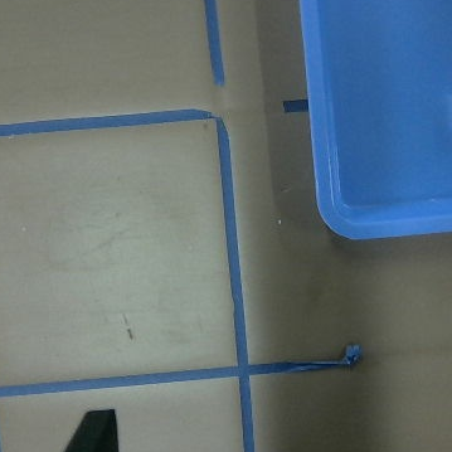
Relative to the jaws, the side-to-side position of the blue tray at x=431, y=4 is 14.0 centimetres to the right.
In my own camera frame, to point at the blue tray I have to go up.
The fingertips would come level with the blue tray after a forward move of 37.8 centimetres.
